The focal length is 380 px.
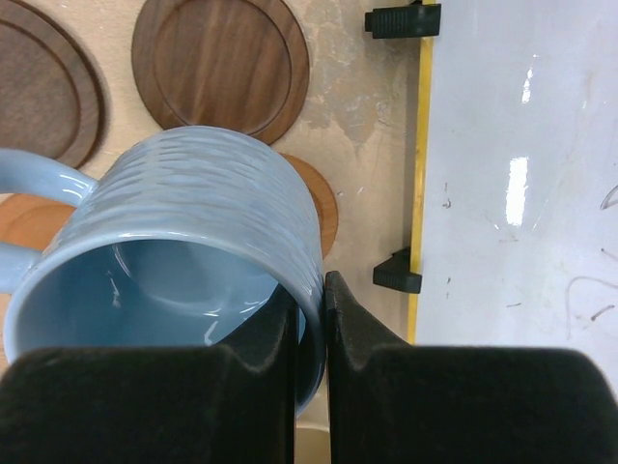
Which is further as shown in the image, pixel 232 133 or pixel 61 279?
pixel 232 133

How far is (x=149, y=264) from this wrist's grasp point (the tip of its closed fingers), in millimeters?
70

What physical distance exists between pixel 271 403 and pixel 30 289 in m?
0.08

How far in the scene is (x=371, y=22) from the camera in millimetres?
185

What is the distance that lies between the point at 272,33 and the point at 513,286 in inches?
7.75

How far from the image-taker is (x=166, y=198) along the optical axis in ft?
0.34

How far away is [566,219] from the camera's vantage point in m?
0.20

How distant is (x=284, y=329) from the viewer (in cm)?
8.9

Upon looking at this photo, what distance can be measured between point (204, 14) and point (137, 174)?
0.11m

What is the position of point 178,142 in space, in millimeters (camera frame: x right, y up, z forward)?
(-50, 34, 137)

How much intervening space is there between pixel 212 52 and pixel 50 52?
2.97 inches

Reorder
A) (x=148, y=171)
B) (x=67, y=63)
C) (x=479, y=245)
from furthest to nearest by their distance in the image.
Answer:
1. (x=479, y=245)
2. (x=67, y=63)
3. (x=148, y=171)

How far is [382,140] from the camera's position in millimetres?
232

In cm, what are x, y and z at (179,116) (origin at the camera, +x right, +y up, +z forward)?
(-7.2, 6.4, 20.1)

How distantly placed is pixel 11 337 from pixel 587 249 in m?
0.25

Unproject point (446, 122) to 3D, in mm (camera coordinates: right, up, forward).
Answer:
(69, 60, 198)

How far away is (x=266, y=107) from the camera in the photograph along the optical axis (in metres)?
0.21

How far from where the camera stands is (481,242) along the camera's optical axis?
22.2 cm

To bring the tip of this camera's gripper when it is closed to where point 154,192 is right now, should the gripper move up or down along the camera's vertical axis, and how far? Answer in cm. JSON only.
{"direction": "up", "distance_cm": 2.8}

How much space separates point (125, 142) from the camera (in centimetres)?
20.7

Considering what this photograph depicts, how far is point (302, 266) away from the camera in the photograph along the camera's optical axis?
0.375ft

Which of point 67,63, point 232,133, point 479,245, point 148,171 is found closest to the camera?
point 148,171

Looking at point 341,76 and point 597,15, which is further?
point 341,76

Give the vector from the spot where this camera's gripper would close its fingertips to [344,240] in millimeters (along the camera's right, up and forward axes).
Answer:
(21, 14, 108)

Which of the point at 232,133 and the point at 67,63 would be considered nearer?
the point at 232,133

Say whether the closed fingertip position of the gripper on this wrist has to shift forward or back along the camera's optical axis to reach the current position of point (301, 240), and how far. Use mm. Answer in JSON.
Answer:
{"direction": "back", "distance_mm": 25}

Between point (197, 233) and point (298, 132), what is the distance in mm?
142
